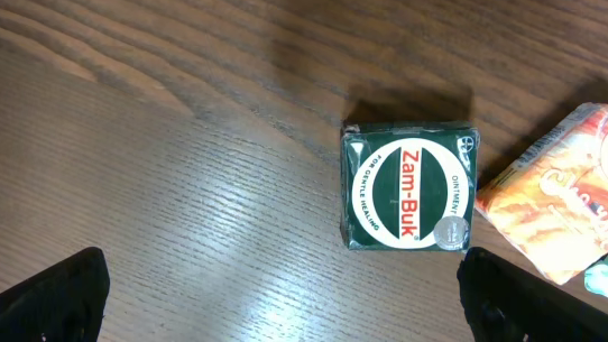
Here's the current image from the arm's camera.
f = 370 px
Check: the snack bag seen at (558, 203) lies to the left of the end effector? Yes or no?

no

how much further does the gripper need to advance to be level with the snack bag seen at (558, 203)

about 6.6 cm

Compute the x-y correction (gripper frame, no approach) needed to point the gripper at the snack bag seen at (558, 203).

right: 12.9 cm, down: 2.7 cm

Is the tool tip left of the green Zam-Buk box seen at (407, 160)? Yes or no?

yes

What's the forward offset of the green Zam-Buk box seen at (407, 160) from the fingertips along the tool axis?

about 8.0 cm

